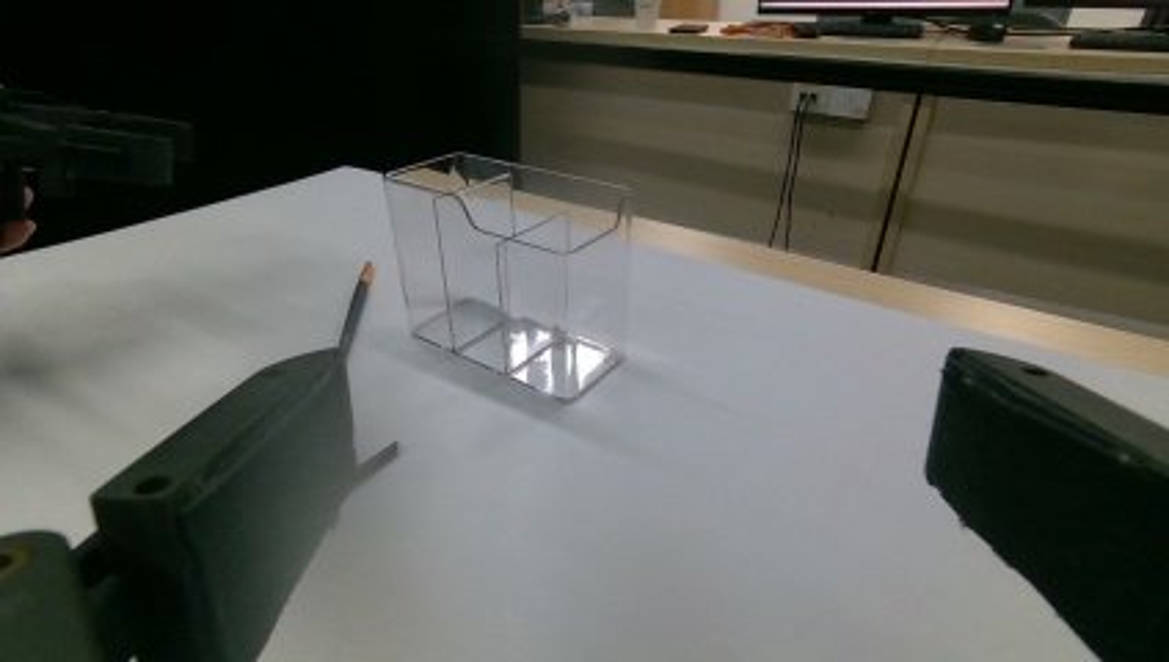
1. Hey, which is nearer the camera, the pencil or the organizer? Tell me briefly.
The organizer, I think.
2. Does the organizer fit in 67 mm of space side to side? Write 1 for yes and 0 for no.
0
3. how far between the organizer at pixel (508,268) and the pencil at pixel (357,310)
Tell me briefly.
About 153 mm apart.
